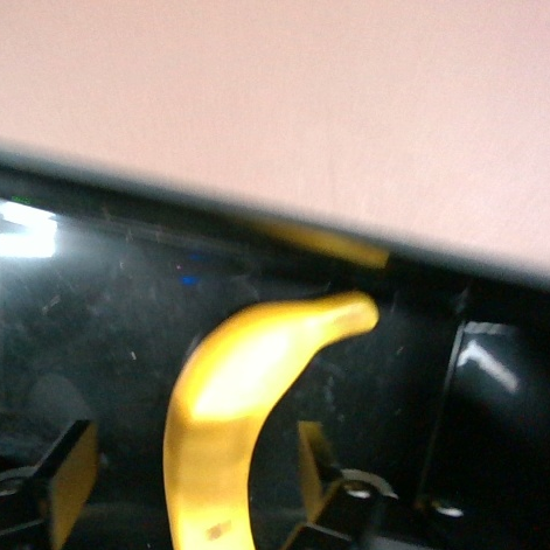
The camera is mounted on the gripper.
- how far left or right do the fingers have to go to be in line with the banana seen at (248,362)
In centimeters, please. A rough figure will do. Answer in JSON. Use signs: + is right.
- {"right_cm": 2}
